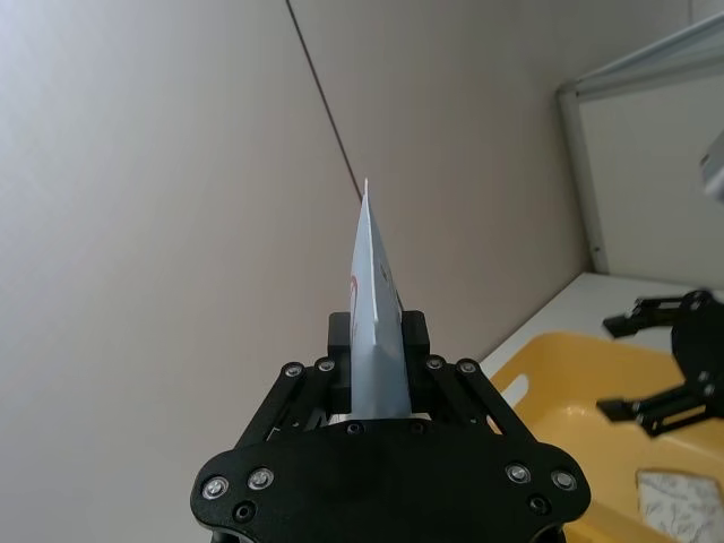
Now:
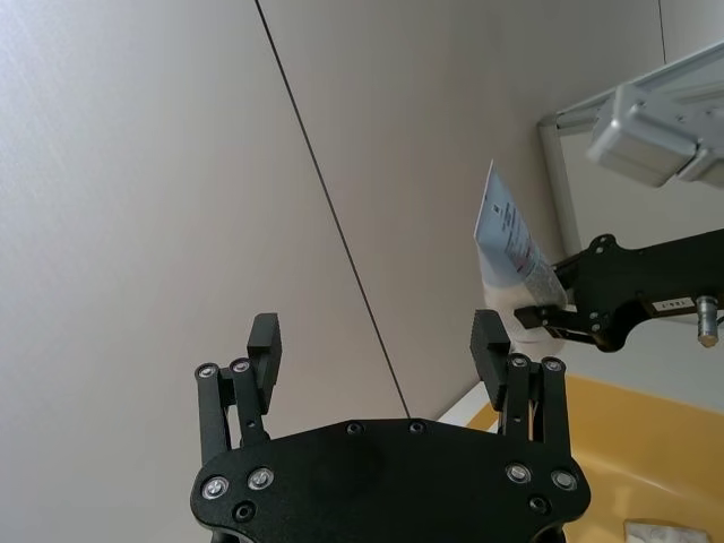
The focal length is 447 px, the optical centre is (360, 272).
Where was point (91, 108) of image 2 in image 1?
[128, 84]
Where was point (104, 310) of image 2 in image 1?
[146, 276]
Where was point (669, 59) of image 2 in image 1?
[694, 18]
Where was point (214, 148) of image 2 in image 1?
[242, 121]
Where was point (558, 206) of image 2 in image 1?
[576, 174]
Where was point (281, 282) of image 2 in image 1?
[307, 249]
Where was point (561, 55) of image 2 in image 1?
[581, 20]
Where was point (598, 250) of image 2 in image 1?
moved
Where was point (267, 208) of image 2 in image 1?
[293, 178]
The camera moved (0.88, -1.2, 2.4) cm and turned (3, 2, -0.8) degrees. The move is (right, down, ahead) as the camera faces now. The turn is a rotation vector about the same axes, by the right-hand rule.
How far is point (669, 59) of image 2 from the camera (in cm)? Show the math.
Match in image 1: (694, 18)
Lens distortion: small
Corrected for the turn = (694, 18) rotated by (-3, -2, 0.8) degrees = (665, 58)
Shift in x = 665 - 669 = -4 px, too small to triangulate
Depth by eye ~ 101.2 cm
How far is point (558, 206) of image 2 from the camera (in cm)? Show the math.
Match in image 1: (576, 174)
Lens distortion: small
Corrected for the turn = (576, 174) rotated by (-3, -2, 0.8) degrees = (556, 202)
Shift in y = 202 - 206 = -4 px, too small to triangulate
Depth by eye ~ 79.1 cm
